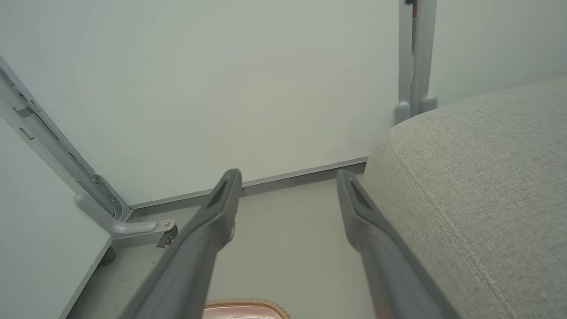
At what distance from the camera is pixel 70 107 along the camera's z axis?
2.035 ft

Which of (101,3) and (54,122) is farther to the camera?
(54,122)

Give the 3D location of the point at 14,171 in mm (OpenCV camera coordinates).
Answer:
(-612, 27, 508)

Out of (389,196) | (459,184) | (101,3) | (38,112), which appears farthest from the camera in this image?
(38,112)

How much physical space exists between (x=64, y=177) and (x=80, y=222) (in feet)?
0.426

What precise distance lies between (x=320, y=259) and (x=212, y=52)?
0.561 meters

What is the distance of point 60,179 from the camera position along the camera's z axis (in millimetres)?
606

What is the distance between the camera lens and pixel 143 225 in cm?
72.4

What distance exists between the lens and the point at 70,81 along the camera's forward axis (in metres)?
0.581

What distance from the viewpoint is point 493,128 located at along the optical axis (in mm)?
288

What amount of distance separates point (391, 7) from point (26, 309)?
102.6cm

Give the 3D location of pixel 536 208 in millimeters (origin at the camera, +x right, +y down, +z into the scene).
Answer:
(221, 42, 202)

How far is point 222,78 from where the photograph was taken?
58.8cm

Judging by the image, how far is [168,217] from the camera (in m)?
0.860

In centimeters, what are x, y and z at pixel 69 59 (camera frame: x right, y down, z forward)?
(-51.8, -24.2, 54.9)

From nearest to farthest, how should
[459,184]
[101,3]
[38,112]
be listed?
[459,184] → [101,3] → [38,112]

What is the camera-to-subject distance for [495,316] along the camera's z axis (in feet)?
0.587

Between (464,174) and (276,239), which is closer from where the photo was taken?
(464,174)

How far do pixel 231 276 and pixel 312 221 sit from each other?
0.261 m

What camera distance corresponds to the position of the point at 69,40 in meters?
0.524

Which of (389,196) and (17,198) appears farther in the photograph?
(17,198)

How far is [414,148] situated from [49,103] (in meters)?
0.870

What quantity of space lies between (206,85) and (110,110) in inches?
11.07
